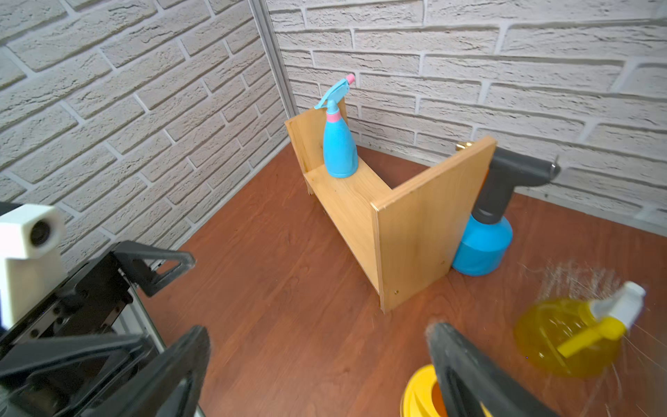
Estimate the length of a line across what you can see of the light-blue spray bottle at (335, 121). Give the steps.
True span ≈ 19.7 cm
Endpoints: (334, 84), (338, 177)
Span in pixels = sqrt((338 - 334)^2 + (177 - 84)^2) = 93 px
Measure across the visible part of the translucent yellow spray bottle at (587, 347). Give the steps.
True span ≈ 10.5 cm
Endpoints: (576, 300), (594, 375)
Span in pixels = sqrt((594 - 576)^2 + (375 - 300)^2) = 77 px
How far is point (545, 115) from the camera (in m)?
0.44
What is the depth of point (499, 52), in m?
0.43
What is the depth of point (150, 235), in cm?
67.6
